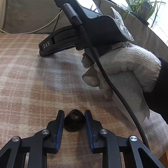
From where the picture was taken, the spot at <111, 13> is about 12 inches away.
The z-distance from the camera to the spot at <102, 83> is 6 inches.
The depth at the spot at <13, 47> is 8 inches.
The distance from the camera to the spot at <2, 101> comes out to 4 inches.
